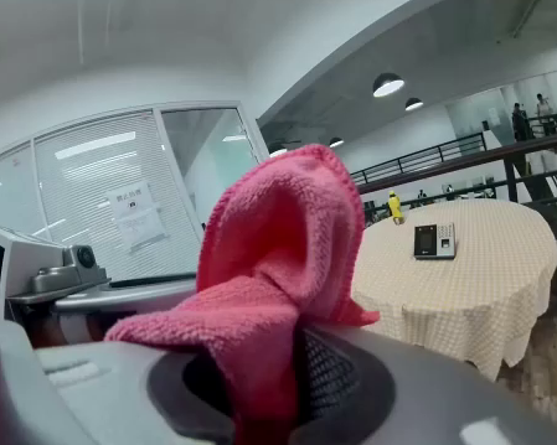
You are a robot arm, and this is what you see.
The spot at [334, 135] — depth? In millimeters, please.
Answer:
6770 mm.
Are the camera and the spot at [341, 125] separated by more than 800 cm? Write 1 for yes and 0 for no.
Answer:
0
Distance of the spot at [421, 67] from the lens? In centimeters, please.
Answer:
361.5 cm.
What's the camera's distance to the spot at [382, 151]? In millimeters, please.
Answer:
6469 mm.
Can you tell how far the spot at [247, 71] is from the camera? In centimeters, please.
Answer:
204.9 cm.
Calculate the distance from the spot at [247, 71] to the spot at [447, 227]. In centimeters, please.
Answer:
271.5 cm.
